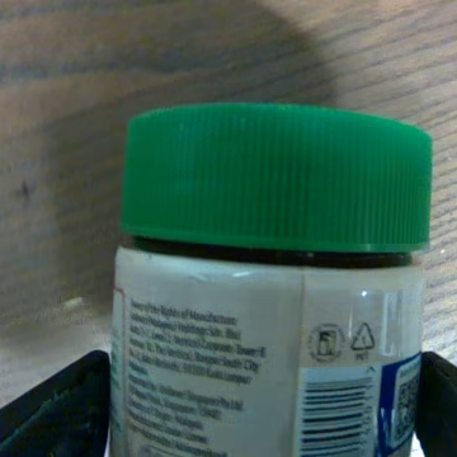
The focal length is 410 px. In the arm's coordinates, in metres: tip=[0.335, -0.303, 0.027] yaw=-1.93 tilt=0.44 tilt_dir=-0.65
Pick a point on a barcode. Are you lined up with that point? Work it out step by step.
Barcode: pixel (338, 401)
Going straight down, the gripper lands at: (254, 374)
Offset right in the picture ≈ 0.011 m
Offset up in the picture ≈ 0.006 m (as if seen from straight overhead; perspective puts the point's pixel below the landing spot)
Picture right, in the arm's axes = (cos(yaw), sin(yaw)) = (cos(-1.93), sin(-1.93)) = (-0.352, -0.936)
Picture up, in the arm's axes = (-sin(yaw), cos(yaw)) = (0.936, -0.352)
Move = offset right × picture right + offset up × picture up = 0.011 × (-0.352, -0.936) + 0.006 × (0.936, -0.352) = (0.002, -0.012) m
Goal = tip + move = (0.335, -0.303) + (0.002, -0.012) = (0.337, -0.315) m
Length of the move = √(0.002² + (-0.012)²) = 0.012 m
Lined up (within 0.02 m)? 0.012 < 0.02, so yes
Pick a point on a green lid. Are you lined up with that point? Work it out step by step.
Green lid: pixel (271, 177)
Going straight down, the gripper lands at: (254, 374)
Offset right in the picture ≈ -0.001 m
Offset up in the picture ≈ 0.043 m
Picture right, in the arm's axes = (cos(yaw), sin(yaw)) = (cos(-1.93), sin(-1.93)) = (-0.352, -0.936)
Picture up, in the arm's axes = (-sin(yaw), cos(yaw)) = (0.936, -0.352)
Move = offset right × picture right + offset up × picture up = -0.001 × (-0.352, -0.936) + 0.043 × (0.936, -0.352) = (0.041, -0.014) m
Goal = tip + move = (0.335, -0.303) + (0.041, -0.014) = (0.376, -0.317) m
Length of the move = √(0.041² + (-0.014)²) = 0.043 m
Lined up (within 0.02 m)? 0.043 ≥ 0.02, so no
